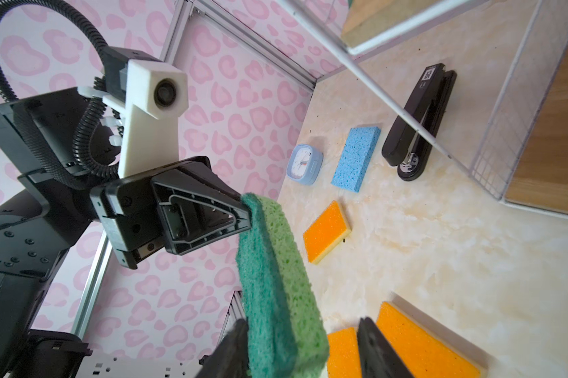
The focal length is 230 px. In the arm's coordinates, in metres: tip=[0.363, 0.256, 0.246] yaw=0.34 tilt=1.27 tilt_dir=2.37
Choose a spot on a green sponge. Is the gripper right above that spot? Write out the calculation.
Green sponge: at (288, 348)
Spot straight below the gripper: (299, 331)
Gap right in the picture ≈ -0.002 m
Gap up in the picture ≈ -0.007 m
Picture right, in the arm's axes = (cos(yaw), sin(yaw)) = (cos(0.34), sin(0.34)) = (0.943, 0.333)
Picture up, in the arm's axes = (-sin(yaw), cos(yaw)) = (-0.333, 0.943)
Move = gap right · picture right + gap up · picture up = -0.002 · (0.943, 0.333) + (-0.007) · (-0.333, 0.943) = (0.000, -0.007) m
Target = tip + move = (0.363, 0.256) + (0.000, -0.007) = (0.363, 0.249) m
Length of the move = √(0.000² + (-0.007)²) = 0.007 m
Lined up (within 0.02 m)? 0.007 < 0.02, so yes
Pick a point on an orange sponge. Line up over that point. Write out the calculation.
Orange sponge: at (329, 229)
Spot straight below the gripper: (299, 331)
Gap right in the picture ≈ -0.207 m, after correcting for the viewing angle (in raw pixels, the point is right of the landing spot)
Gap up in the picture ≈ 0.183 m
Picture right, in the arm's axes = (cos(yaw), sin(yaw)) = (cos(0.34), sin(0.34)) = (0.943, 0.333)
Picture up, in the arm's axes = (-sin(yaw), cos(yaw)) = (-0.333, 0.943)
Move = gap right · picture right + gap up · picture up = -0.207 · (0.943, 0.333) + 0.183 · (-0.333, 0.943) = (-0.256, 0.104) m
Target = tip + move = (0.363, 0.256) + (-0.256, 0.104) = (0.107, 0.360) m
Length of the move = √((-0.256)² + 0.104²) = 0.276 m
Lined up already (within 0.02 m)? 0.276 ≥ 0.02, so no
